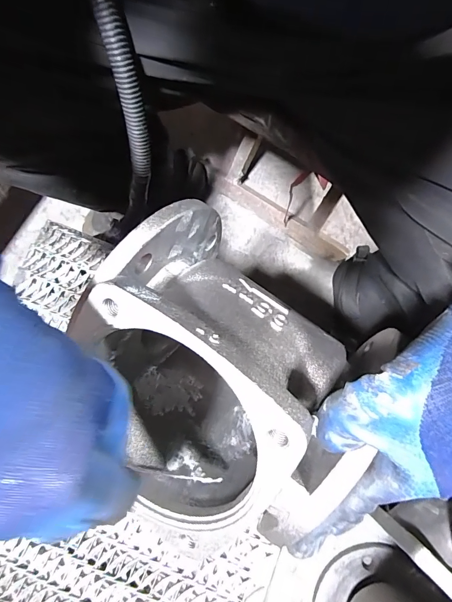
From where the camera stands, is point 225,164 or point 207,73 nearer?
point 207,73

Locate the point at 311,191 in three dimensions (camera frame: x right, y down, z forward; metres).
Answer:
(0.159, -0.204, 0.660)

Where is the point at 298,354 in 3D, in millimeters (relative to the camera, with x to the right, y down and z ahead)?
(49, 36, 239)

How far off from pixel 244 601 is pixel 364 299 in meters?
0.35

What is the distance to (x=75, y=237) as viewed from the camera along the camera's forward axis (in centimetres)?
42.7

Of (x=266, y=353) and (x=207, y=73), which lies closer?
(x=266, y=353)

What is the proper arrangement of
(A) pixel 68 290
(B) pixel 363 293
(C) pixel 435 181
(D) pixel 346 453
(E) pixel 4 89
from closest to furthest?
(D) pixel 346 453, (C) pixel 435 181, (E) pixel 4 89, (A) pixel 68 290, (B) pixel 363 293

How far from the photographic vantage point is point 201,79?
0.33m

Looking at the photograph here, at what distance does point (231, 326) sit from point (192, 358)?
0.488 feet

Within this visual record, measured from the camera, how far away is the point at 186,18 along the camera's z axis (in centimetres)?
29.6

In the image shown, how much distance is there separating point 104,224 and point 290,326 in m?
0.48

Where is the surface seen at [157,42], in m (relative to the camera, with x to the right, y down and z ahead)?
(-0.059, -0.221, 0.303)

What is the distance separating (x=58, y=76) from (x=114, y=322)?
0.29 metres

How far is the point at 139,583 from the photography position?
1.134ft

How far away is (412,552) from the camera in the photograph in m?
0.37

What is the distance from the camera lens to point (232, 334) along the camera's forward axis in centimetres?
20.7

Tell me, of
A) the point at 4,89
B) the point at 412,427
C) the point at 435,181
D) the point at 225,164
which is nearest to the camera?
the point at 412,427

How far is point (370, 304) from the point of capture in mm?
456

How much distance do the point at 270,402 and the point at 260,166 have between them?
23.22 inches

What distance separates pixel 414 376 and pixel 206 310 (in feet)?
0.38

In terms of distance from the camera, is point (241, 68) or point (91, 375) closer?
point (91, 375)

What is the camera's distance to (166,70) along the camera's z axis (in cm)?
32.2

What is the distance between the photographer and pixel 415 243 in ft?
0.96
